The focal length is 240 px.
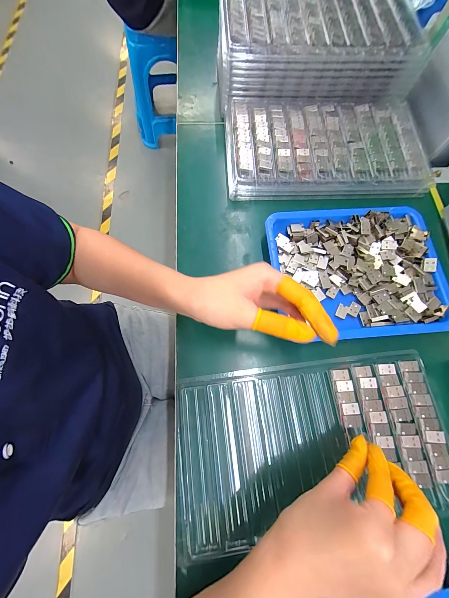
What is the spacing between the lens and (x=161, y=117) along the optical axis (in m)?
1.256

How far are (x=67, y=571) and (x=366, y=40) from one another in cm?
154.7

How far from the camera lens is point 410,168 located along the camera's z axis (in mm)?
355

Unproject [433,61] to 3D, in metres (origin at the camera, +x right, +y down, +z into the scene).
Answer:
(0.332, -0.379, 0.385)

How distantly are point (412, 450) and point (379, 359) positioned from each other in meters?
0.096

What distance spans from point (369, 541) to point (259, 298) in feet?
0.589

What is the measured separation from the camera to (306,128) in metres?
0.367

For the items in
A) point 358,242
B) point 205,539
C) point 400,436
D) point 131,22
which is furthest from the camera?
point 131,22

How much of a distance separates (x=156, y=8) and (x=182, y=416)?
1.280m

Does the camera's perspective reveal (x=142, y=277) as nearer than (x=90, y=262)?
Yes

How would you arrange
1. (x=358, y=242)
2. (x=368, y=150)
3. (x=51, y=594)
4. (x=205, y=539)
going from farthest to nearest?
1. (x=51, y=594)
2. (x=368, y=150)
3. (x=358, y=242)
4. (x=205, y=539)

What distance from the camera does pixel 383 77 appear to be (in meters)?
0.367

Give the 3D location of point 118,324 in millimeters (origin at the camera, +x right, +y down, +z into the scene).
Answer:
(-190, 46, 436)

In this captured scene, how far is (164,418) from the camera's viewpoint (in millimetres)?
448

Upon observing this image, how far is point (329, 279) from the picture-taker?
0.314 m

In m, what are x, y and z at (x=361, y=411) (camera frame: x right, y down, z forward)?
(0.152, 0.125, 0.270)

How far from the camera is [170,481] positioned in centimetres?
40.1

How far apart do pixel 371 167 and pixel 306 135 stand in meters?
0.107

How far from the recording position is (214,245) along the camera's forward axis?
0.334 metres

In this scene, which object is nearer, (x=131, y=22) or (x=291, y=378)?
(x=291, y=378)

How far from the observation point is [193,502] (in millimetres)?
242

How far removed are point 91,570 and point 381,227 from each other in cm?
136.3

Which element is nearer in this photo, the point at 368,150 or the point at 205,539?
the point at 205,539
